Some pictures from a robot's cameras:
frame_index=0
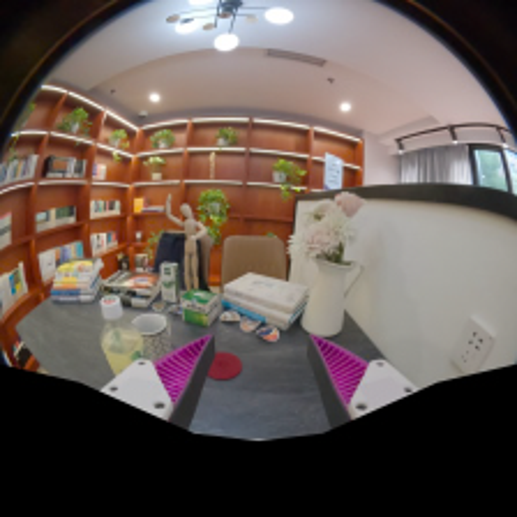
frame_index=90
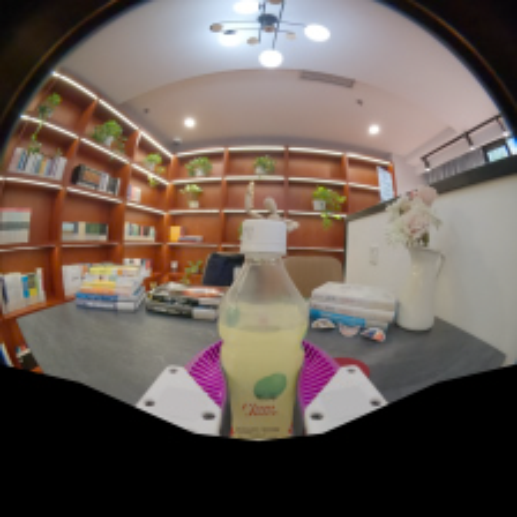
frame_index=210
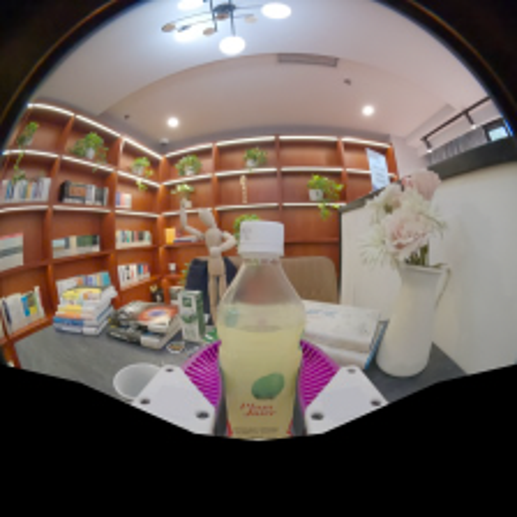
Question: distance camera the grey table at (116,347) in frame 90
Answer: 28.1 cm

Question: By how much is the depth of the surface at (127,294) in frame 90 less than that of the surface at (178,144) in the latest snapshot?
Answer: 180.5 cm

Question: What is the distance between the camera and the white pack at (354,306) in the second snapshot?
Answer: 46.0 cm

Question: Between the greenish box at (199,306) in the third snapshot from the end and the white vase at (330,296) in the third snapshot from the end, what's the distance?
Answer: 34.5 cm

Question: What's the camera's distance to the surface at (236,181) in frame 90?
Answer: 248.7 cm

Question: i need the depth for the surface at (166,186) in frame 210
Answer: 245.0 cm

